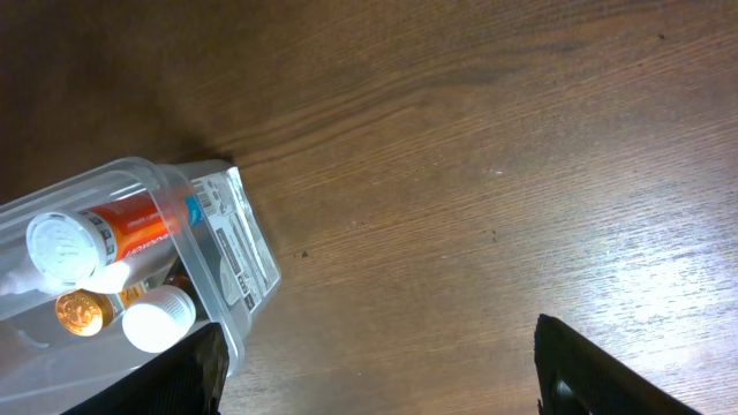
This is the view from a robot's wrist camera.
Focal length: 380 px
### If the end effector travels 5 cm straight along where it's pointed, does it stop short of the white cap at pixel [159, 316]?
Yes.

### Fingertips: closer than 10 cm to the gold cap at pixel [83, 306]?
No.

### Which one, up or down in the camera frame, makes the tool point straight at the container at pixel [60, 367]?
Down in the wrist-cam view.

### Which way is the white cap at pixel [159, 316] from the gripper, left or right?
It's left for the white cap at pixel [159, 316].

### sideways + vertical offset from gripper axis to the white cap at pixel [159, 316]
Shift 10.4 cm left and 5.7 cm down.

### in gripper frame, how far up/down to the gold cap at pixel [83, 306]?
It's 10.7 cm down.

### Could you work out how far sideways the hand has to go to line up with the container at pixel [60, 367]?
Something like 30.4 cm left.

